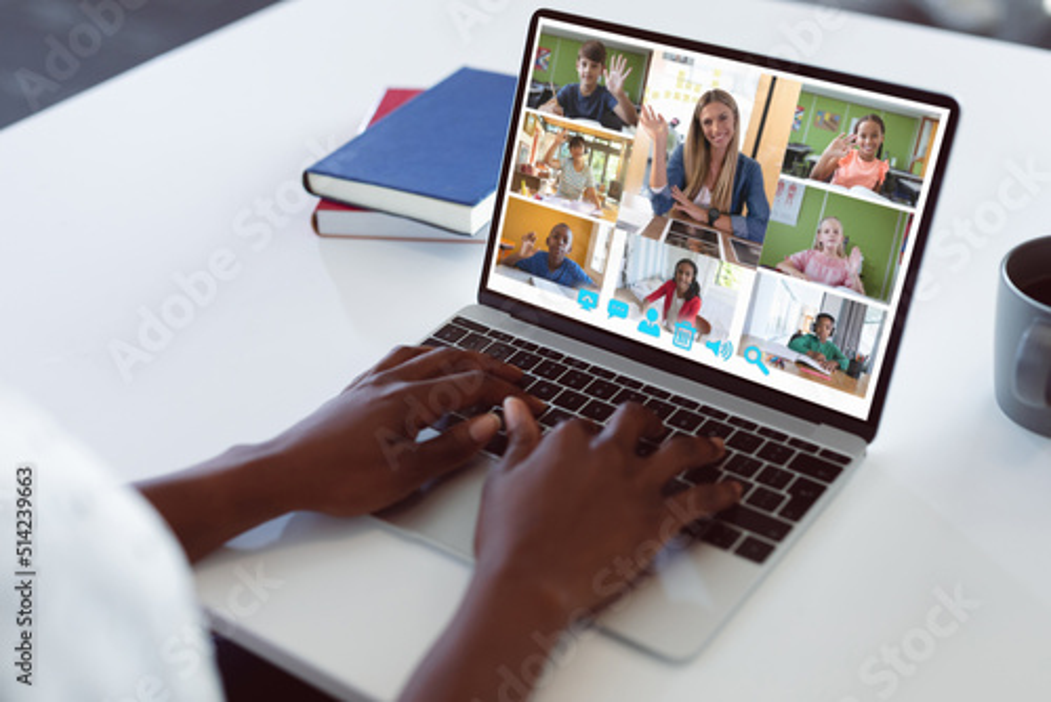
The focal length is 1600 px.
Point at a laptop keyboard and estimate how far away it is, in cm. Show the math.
Location: (745, 457)
Endpoints: (446, 326), (808, 507)
Size in the image = sqrt((808 - 446)^2 + (507 - 326)^2) = 405 px
True size: about 23.5 cm
Distance from the camera = focal length * true size / size in the image = 1600 * 23.5 / 405 = 92.8 cm
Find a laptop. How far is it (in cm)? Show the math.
Location: (736, 301)
Endpoints: (616, 635), (768, 62)
Size in the image = sqrt((768 - 616)^2 + (635 - 62)^2) = 593 px
True size: about 35.6 cm
Distance from the camera = focal length * true size / size in the image = 1600 * 35.6 / 593 = 96.1 cm
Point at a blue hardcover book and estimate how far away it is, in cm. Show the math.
Location: (427, 154)
Endpoints: (314, 194), (509, 116)
Size in the image = sqrt((509 - 314)^2 + (194 - 116)^2) = 210 px
True size: about 15.1 cm
Distance from the camera = focal length * true size / size in the image = 1600 * 15.1 / 210 = 115.0 cm
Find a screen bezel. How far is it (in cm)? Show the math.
Location: (701, 368)
Endpoints: (507, 154), (907, 310)
Size in the image = sqrt((907 - 507)^2 + (310 - 154)^2) = 429 px
True size: about 26.4 cm
Distance from the camera = focal length * true size / size in the image = 1600 * 26.4 / 429 = 98.5 cm
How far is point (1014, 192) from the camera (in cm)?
118.4
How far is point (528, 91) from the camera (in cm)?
103.7
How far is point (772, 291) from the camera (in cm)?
96.9
